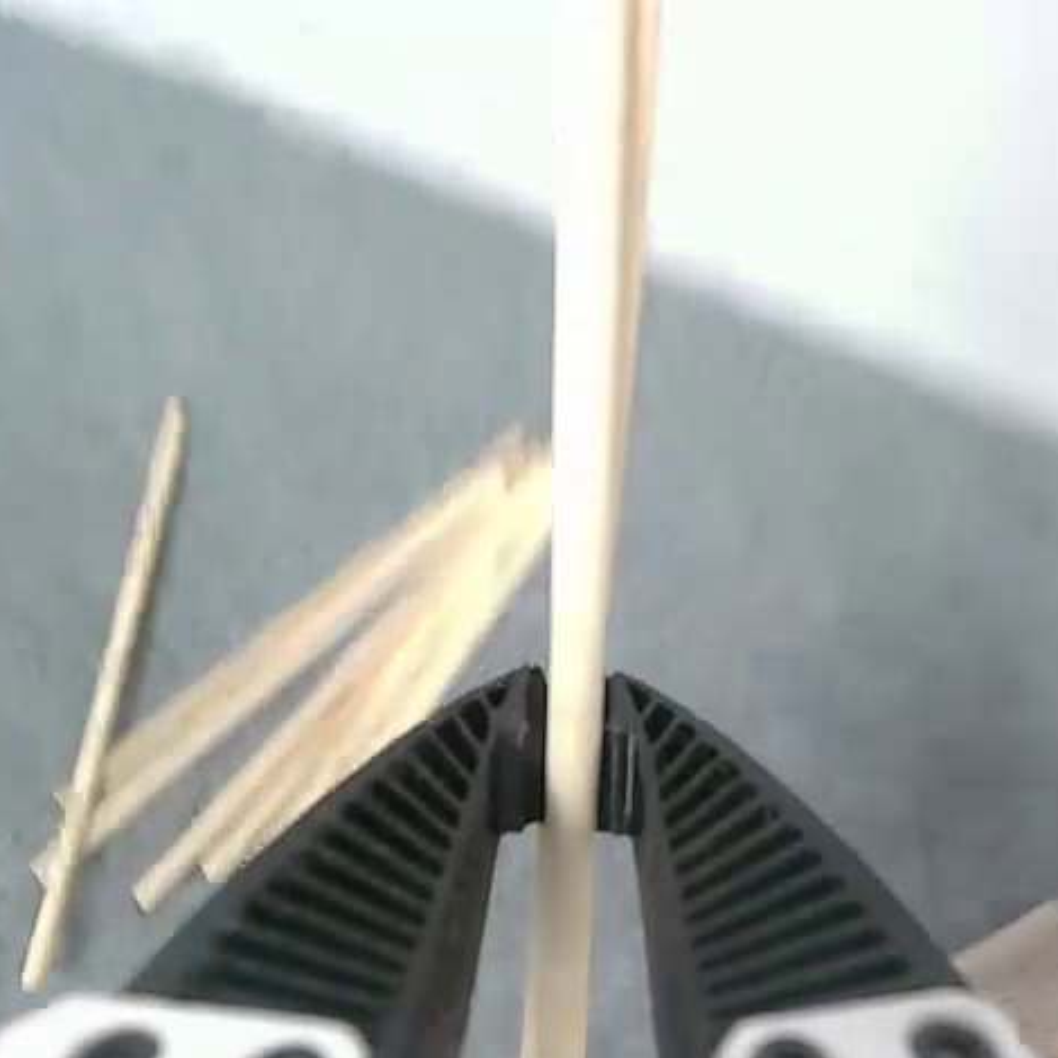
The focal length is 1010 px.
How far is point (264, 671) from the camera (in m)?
0.341
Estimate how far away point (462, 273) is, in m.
0.415
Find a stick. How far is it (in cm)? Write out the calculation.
Location: (151, 523)
Edge pixels: (33, 989), (179, 408)
Size in the image = √((179 − 33)² + (989 − 408)²) = 599 px
Actual size ≈ 19.5 cm
Depth = focal length × actual size ÷ size in the image = 1010 × 19.5 ÷ 599 = 32.9 cm
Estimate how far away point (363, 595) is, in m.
0.356
